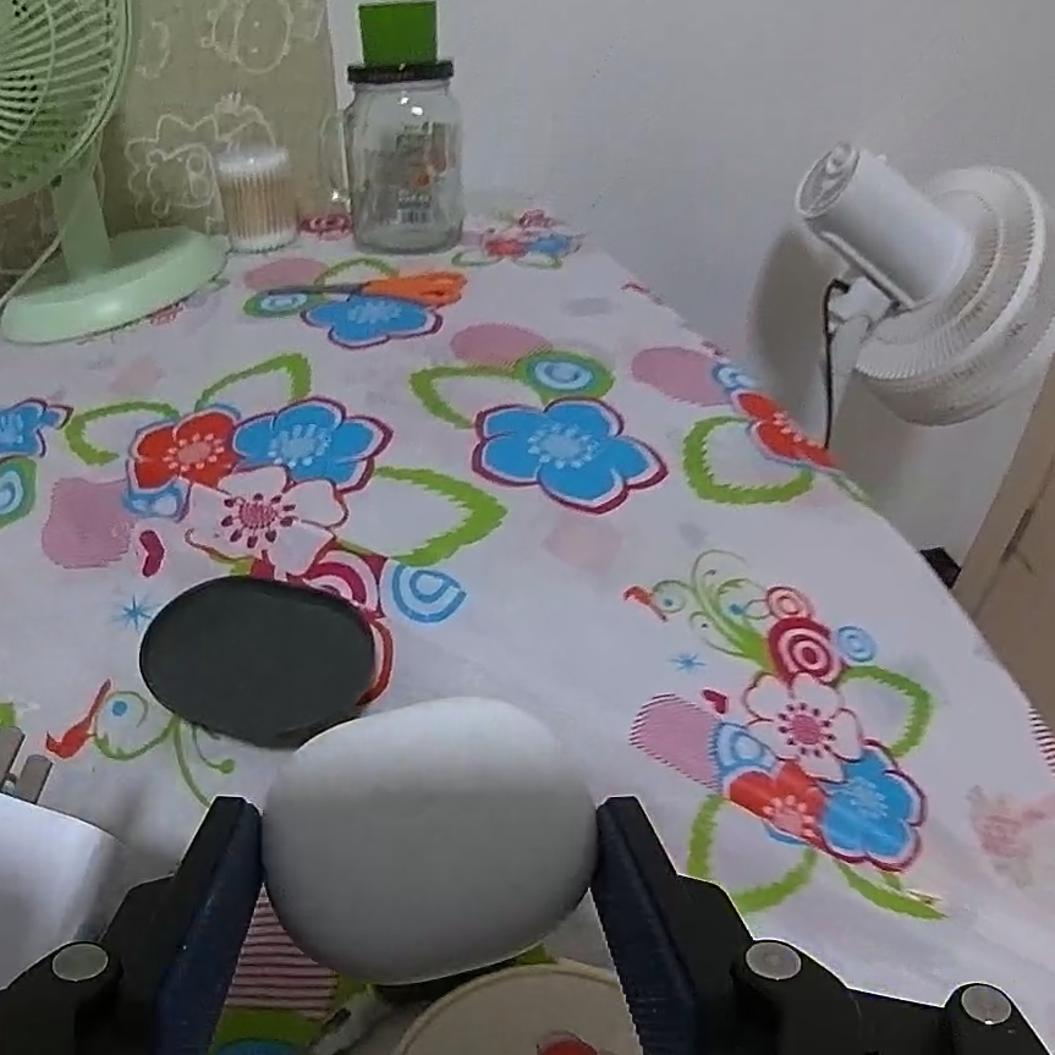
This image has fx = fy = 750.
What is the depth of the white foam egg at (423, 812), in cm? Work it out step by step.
Physical size: about 4.3 cm
Edge pixels: (401, 707), (457, 972)
Apparent size = sqrt((457 - 401)^2 + (972 - 707)^2) = 271 px
Depth = focal length * physical size / apparent size = 750 * 4.3 / 271 = 11.9 cm
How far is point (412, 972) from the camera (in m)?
0.107
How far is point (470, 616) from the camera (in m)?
0.245
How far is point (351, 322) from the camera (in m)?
0.403
